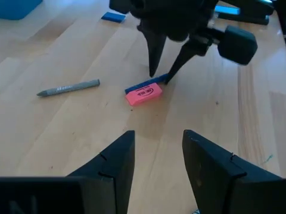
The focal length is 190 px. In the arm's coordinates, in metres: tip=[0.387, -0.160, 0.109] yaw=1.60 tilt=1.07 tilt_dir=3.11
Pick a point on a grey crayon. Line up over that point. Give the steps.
Grey crayon: at (67, 89)
Going straight down, the gripper lands at: (140, 202)
Offset right in the picture ≈ -0.107 m
Offset up in the picture ≈ 0.150 m
Picture right, in the arm's axes = (cos(yaw), sin(yaw)) = (cos(1.60), sin(1.60)) = (-0.029, 1.000)
Picture up, in the arm's axes = (-sin(yaw), cos(yaw)) = (-1.000, -0.029)
Move = offset right · picture right + offset up · picture up = -0.107 · (-0.029, 1.000) + 0.150 · (-1.000, -0.029) = (-0.147, -0.111) m
Target = tip + move = (0.387, -0.160) + (-0.147, -0.111) = (0.240, -0.271) m
Length of the move = √((-0.147)² + (-0.111)²) = 0.184 m
Lined up to begin with (within 0.02 m)? 0.184 ≥ 0.02, so no
